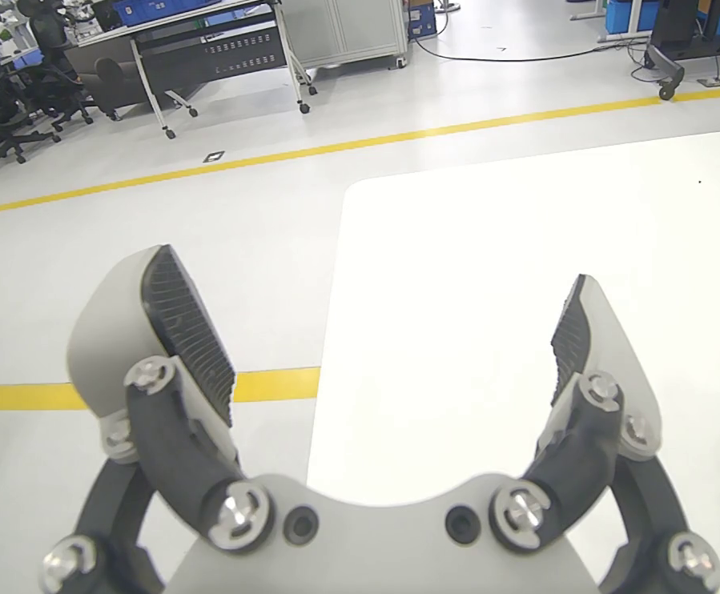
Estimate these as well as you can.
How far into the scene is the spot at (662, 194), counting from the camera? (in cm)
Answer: 37.8 cm
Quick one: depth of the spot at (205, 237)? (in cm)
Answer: 188.2 cm
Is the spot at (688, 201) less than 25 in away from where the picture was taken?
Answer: Yes
